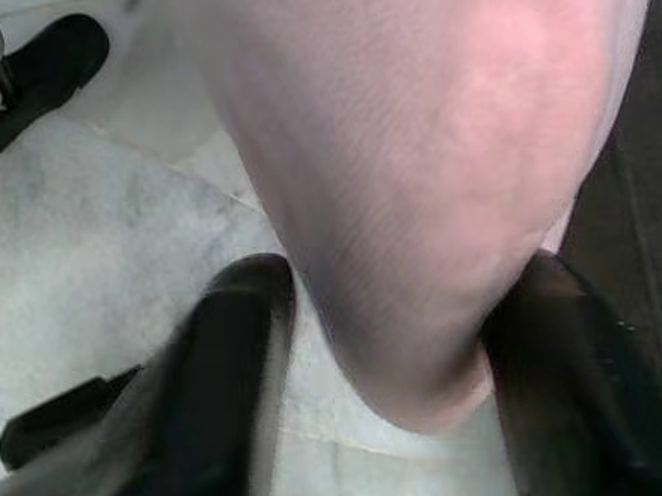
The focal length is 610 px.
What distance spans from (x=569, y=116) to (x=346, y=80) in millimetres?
25

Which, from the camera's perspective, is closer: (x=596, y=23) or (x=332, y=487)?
(x=596, y=23)

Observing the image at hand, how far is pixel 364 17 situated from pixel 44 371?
0.679 m

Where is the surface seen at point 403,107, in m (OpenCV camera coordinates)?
(0.008, -0.015, 0.065)

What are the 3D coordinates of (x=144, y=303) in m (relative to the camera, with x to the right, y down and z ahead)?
(-0.196, 0.057, 0.640)

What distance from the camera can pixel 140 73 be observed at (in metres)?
0.631

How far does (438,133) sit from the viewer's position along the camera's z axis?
0.213ft

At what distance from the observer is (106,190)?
0.636 metres

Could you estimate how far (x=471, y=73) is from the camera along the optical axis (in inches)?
2.46

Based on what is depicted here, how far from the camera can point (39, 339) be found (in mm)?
644

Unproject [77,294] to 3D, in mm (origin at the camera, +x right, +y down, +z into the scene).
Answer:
(-266, 48, 640)

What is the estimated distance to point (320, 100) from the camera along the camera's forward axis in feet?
0.226

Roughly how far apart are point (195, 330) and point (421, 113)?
3.6cm

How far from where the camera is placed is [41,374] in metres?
0.649

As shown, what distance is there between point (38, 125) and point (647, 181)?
57.8 centimetres

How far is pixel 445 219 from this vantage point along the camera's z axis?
2.72 inches

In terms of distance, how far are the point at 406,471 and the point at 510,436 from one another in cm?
63.7

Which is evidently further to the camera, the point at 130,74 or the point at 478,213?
the point at 130,74

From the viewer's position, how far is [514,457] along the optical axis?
0.246ft

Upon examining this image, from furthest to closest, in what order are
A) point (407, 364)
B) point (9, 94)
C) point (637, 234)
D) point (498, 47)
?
point (9, 94), point (637, 234), point (407, 364), point (498, 47)

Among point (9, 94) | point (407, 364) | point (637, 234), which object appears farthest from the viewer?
point (9, 94)

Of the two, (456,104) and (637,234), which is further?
(637,234)

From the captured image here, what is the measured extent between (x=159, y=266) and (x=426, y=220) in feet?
1.966
